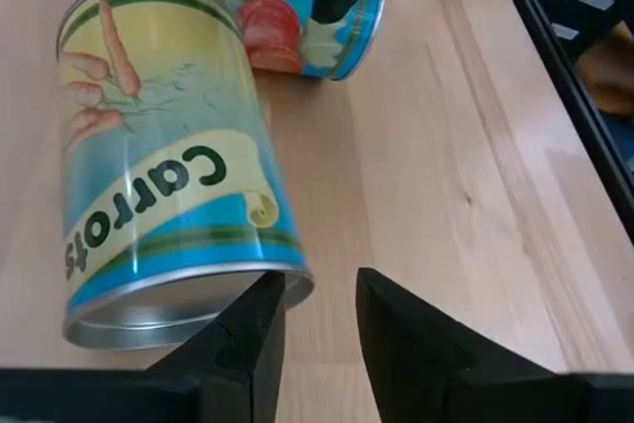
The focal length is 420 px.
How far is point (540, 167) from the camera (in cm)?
26.1
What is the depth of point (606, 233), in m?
0.250
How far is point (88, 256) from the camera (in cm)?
9.9
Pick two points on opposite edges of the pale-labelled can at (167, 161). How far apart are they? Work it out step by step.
True span ≈ 5.9 cm
Endpoints: (62, 164), (274, 159)
Span in pixels = √((274 - 62)² + (164 - 159)²) = 212 px
